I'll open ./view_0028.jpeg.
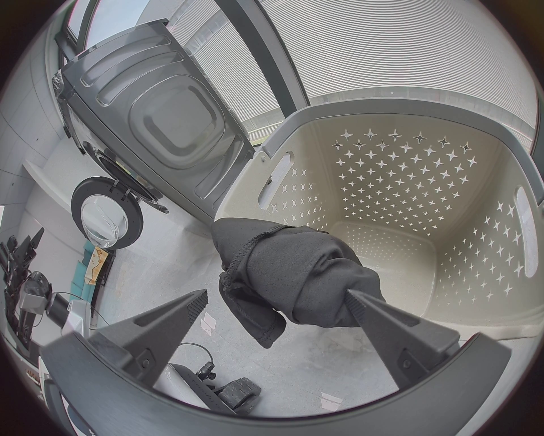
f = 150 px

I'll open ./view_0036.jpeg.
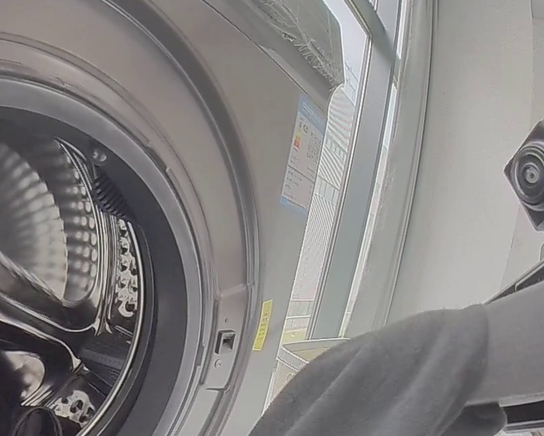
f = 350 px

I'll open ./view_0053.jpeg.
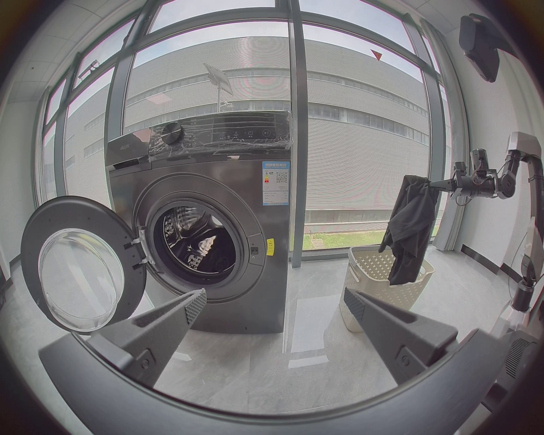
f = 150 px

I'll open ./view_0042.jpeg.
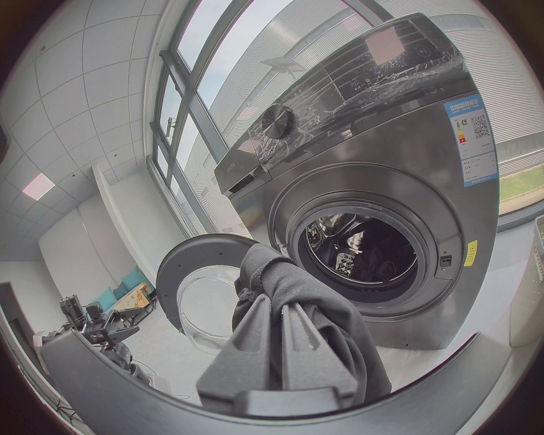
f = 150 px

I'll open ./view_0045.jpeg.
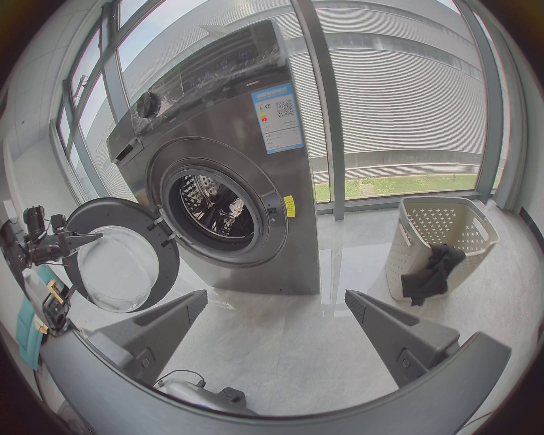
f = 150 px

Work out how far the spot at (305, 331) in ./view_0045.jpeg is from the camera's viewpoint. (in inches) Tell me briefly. Somewhere near 19.0 in.
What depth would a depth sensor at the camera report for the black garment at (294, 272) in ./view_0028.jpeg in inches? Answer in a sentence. The camera is 3.8 in from the black garment at (294, 272) in ./view_0028.jpeg.
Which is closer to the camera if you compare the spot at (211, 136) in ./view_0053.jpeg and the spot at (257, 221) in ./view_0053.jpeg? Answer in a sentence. The spot at (211, 136) in ./view_0053.jpeg is closer to the camera.
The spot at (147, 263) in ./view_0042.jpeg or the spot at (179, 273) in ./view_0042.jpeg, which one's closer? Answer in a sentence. The spot at (179, 273) in ./view_0042.jpeg sits closer.
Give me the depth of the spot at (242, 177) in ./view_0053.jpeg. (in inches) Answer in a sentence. It's roughly 13.8 in from the lens.
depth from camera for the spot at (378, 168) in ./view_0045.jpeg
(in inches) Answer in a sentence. The camera is 31.6 in from the spot at (378, 168) in ./view_0045.jpeg.
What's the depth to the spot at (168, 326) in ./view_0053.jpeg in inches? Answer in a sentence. It's about 2.1 in away.
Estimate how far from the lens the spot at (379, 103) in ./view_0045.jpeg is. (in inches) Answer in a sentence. The camera is 22.1 in from the spot at (379, 103) in ./view_0045.jpeg.
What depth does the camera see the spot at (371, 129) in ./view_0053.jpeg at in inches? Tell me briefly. 34.9 in.
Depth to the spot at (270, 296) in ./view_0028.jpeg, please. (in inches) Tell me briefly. 3.7 in or so.
